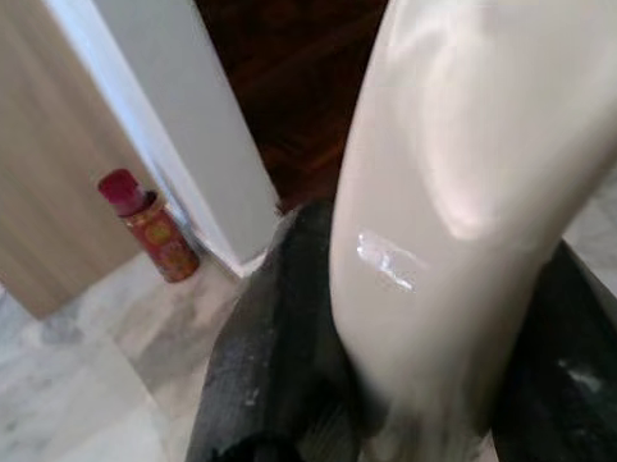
Question: Could you estimate how much farther pixel <140, 88> is from the camera than pixel <557, 5>? Report lengths in cm.
Answer: 81.7 centimetres.

Question: Could you estimate how much farther pixel <173, 388> is from the camera than pixel <140, 71>? Report lengths in cm.
Answer: 22.5 centimetres.

Question: Checking: how far is pixel <378, 403> from my camera right now? Report lengths in cm.
Answer: 6.3 centimetres.

Question: Please estimate how far pixel <140, 71> lies from pixel <388, 444>. Report lengths in cm.
Answer: 90.6 centimetres.

Question: How much distance separates the camera from pixel <388, 444>? Report lengths in cm.
Answer: 6.7 centimetres.

